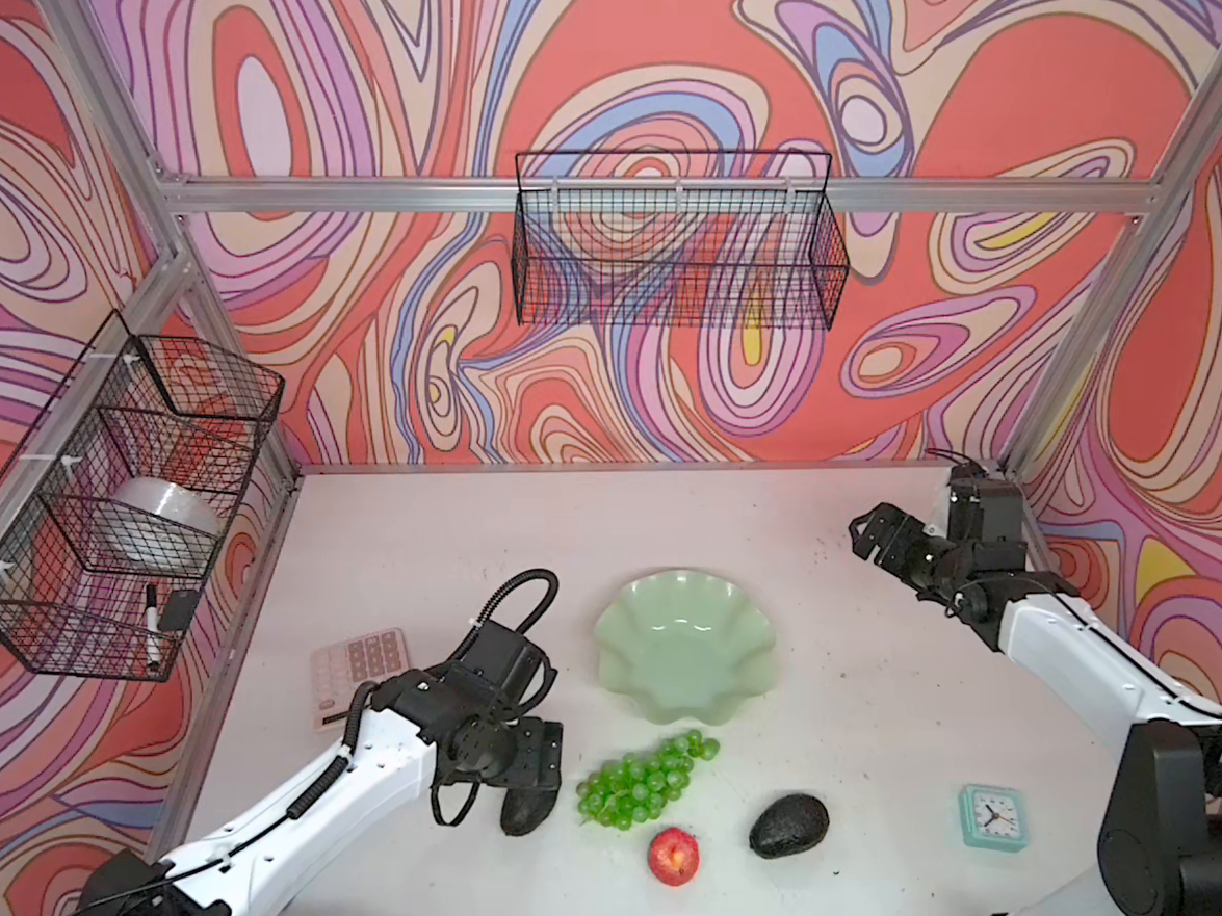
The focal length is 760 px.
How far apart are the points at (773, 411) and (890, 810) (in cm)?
61.9
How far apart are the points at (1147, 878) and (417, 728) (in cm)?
48.7
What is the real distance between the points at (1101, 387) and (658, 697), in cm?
76.0
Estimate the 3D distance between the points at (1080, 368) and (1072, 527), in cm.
23.3
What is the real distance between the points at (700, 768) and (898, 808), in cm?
23.1
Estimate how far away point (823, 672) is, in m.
1.003
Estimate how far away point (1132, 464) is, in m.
1.008
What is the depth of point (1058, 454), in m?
1.178
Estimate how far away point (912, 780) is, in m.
0.906
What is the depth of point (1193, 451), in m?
0.890
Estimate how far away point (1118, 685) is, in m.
0.528
